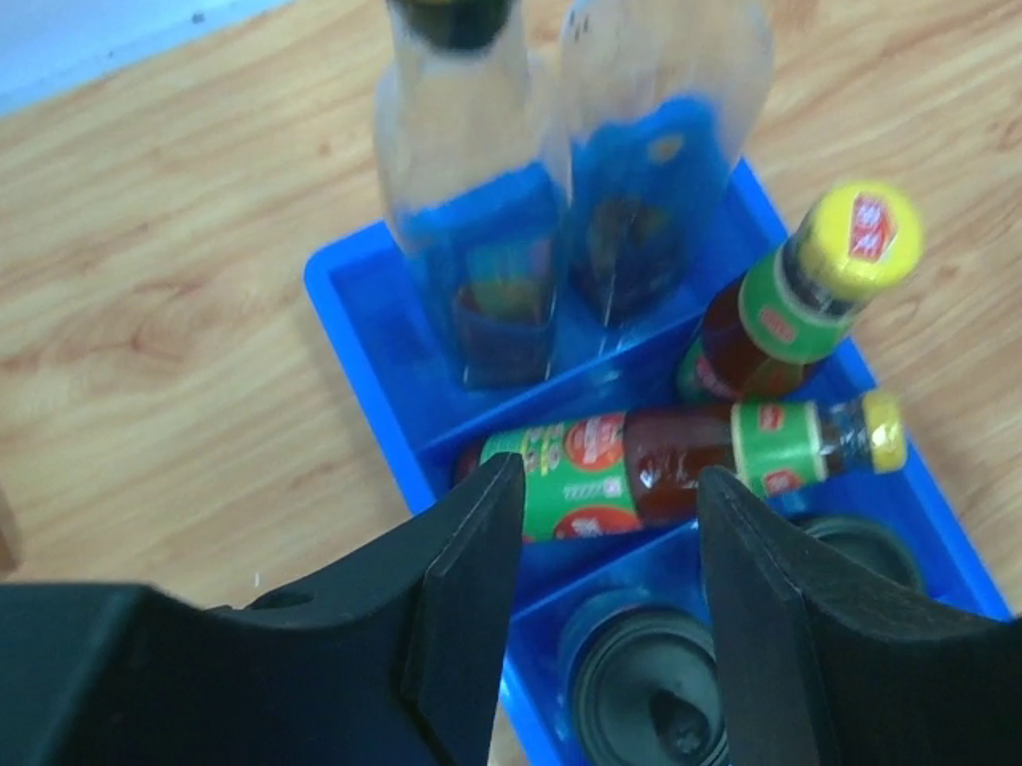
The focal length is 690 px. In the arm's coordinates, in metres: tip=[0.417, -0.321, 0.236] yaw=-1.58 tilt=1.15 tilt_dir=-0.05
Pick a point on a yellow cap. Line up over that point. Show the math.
Yellow cap: at (859, 254)
Spot straight below the gripper: (583, 528)
Offset right in the picture ≈ 0.069 m
Offset up in the picture ≈ 0.066 m
Picture right, in the arm's axes = (cos(yaw), sin(yaw)) = (cos(-1.58), sin(-1.58)) = (-0.009, -1.000)
Picture up, in the arm's axes = (-sin(yaw), cos(yaw)) = (1.000, -0.009)
Move = offset right · picture right + offset up · picture up = 0.069 · (-0.009, -1.000) + 0.066 · (1.000, -0.009) = (0.065, -0.070) m
New position = tip + move = (0.417, -0.321) + (0.065, -0.070) = (0.482, -0.391) m
Distance to move = √(0.065² + (-0.070)²) = 0.096 m
Lined up before the move (within 0.02 m)? 0.096 ≥ 0.02, so no
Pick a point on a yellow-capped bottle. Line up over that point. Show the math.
Yellow-capped bottle: at (780, 318)
Spot straight below the gripper: (583, 528)
Offset right in the picture ≈ 0.061 m
Offset up in the picture ≈ 0.064 m
Picture right, in the arm's axes = (cos(yaw), sin(yaw)) = (cos(-1.58), sin(-1.58)) = (-0.009, -1.000)
Picture up, in the arm's axes = (-sin(yaw), cos(yaw)) = (1.000, -0.009)
Move = offset right · picture right + offset up · picture up = 0.061 · (-0.009, -1.000) + 0.064 · (1.000, -0.009) = (0.063, -0.062) m
New position = tip + move = (0.417, -0.321) + (0.063, -0.062) = (0.480, -0.383) m
Distance to move = √(0.063² + (-0.062)²) = 0.088 m
Lined up before the move (within 0.02 m)? 0.088 ≥ 0.02, so no
